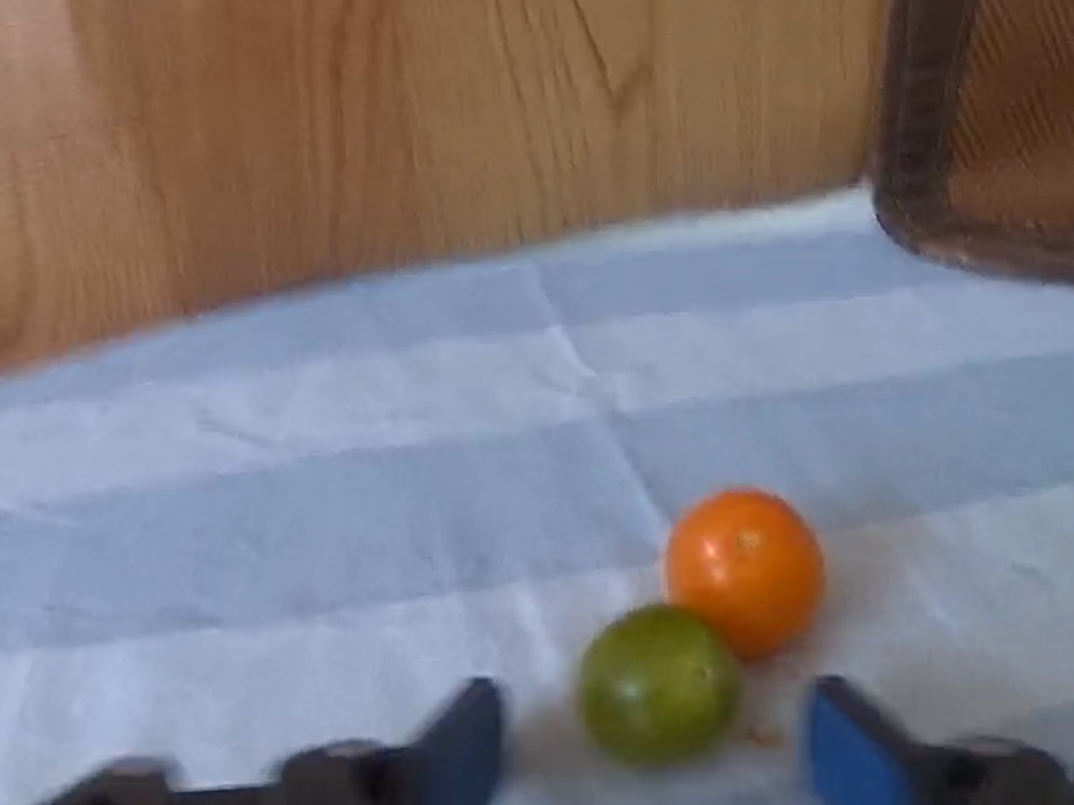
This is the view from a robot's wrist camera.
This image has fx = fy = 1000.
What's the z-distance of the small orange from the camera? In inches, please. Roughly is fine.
7 inches
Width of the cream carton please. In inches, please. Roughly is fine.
Not in the image
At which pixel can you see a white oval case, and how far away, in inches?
No white oval case visible
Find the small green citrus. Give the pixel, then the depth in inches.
657,686, 6 inches
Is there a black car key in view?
No
